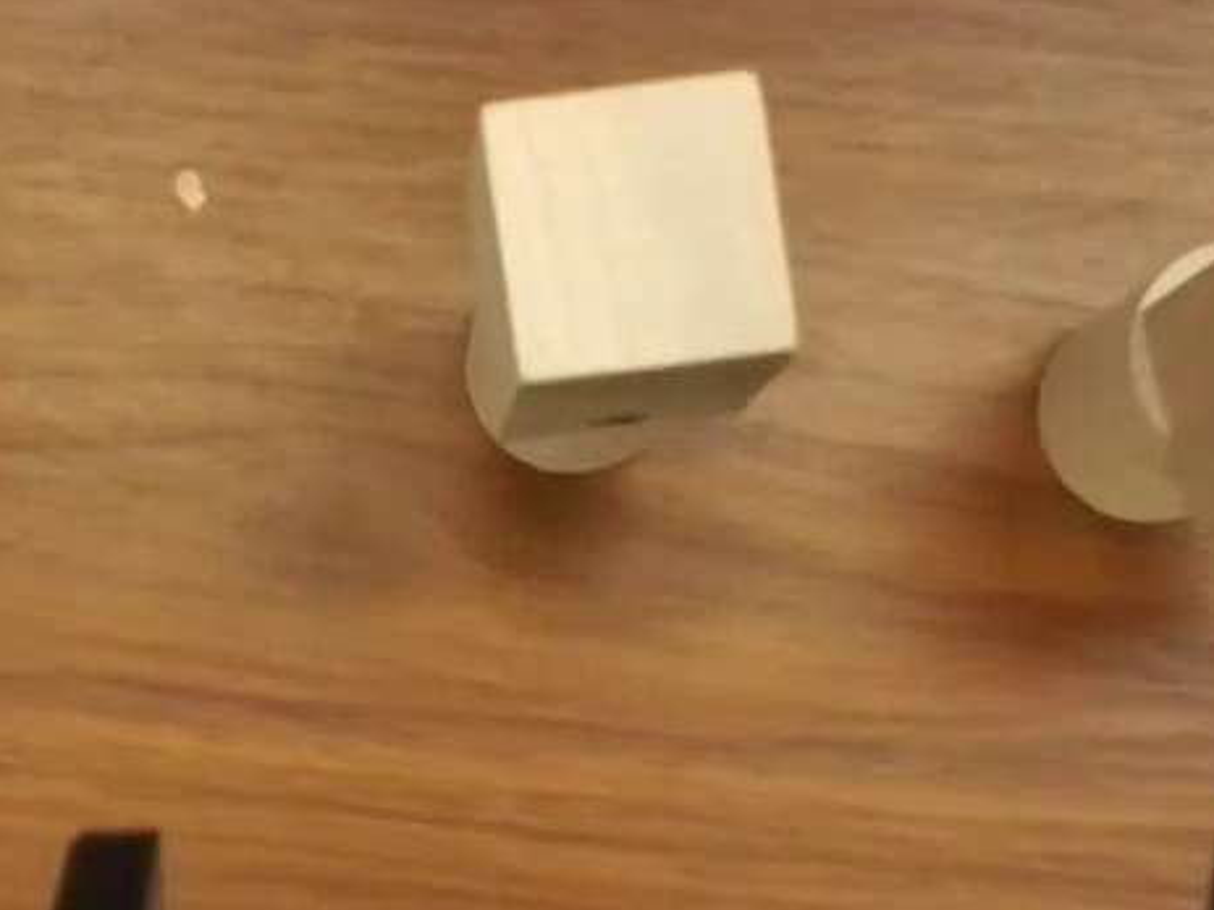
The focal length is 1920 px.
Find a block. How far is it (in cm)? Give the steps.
Location: (633, 342)
Edge pixels: (479, 294), (786, 254)
Apparent size = √((786 − 479)² + (294 − 254)²) = 310 px
Real size ≈ 3.2 cm
Distance = focal length × real size ÷ apparent size = 1920 × 3.2 ÷ 310 = 19.8 cm
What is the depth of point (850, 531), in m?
0.261
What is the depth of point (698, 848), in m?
0.258
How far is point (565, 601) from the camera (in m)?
0.260
